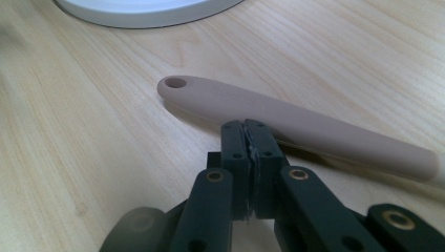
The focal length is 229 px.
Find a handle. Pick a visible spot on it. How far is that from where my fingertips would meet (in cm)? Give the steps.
Where the fingertips would meet: pixel (239, 143), depth ≈ 11.2 cm
Handle: pixel (316, 130), depth ≈ 8.9 cm
Forward = object depth − fingertip depth = 8.9 − 11.2 = -2.3 cm
Right of the fingertips ≈ 2.8 cm
Down from the fingertips ≈ -0.7 cm
Distance = √(forward² + right² + down²) = √((-2.3)² + 2.8² + (-0.7)²) = 3.7 cm
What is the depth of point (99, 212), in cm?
10.3
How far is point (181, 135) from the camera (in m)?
0.12
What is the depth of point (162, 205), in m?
0.10
